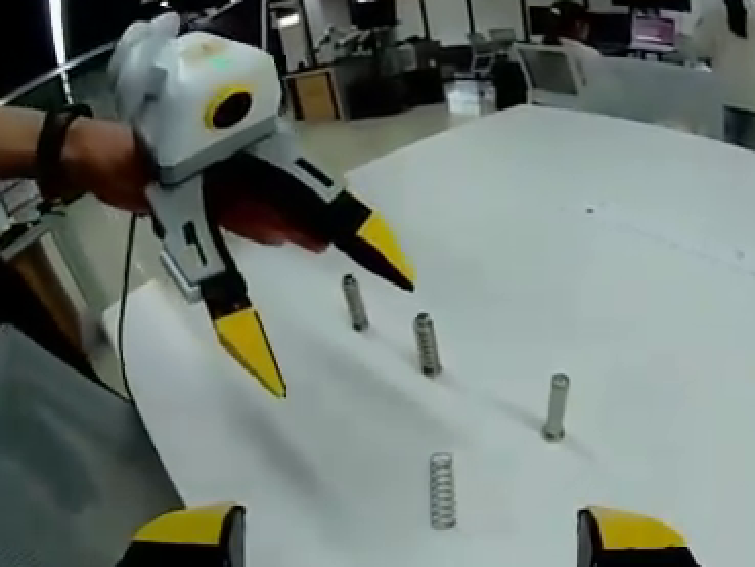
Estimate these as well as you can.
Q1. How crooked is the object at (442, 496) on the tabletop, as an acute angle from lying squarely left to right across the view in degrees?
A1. 84 deg

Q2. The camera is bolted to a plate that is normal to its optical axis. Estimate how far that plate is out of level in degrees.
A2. 58 deg

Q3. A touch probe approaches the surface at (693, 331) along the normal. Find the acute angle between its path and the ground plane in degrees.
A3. 90 deg

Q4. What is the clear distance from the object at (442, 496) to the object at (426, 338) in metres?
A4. 0.080 meters

